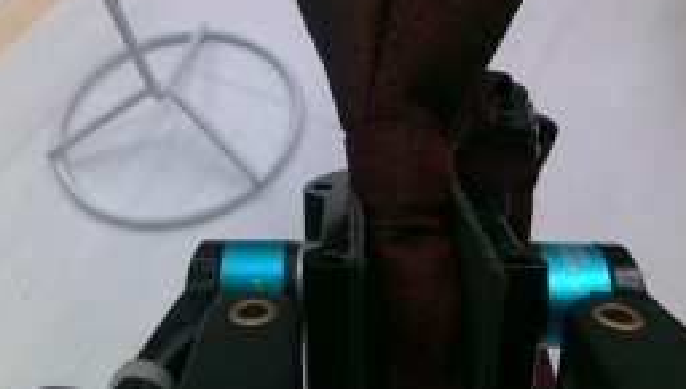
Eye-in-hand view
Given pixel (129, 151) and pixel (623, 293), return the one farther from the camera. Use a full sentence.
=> Comparing how far pixel (129, 151) and pixel (623, 293) are from the camera, the farther is pixel (129, 151).
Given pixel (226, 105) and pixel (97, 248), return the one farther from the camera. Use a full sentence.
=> Comparing how far pixel (226, 105) and pixel (97, 248) are from the camera, the farther is pixel (226, 105).
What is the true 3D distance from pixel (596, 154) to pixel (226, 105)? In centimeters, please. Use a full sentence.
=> A straight line from pixel (596, 154) to pixel (226, 105) would be 20.0 centimeters long.
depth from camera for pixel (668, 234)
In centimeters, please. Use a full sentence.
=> The estimated depth of pixel (668, 234) from the camera is 27.1 centimeters.
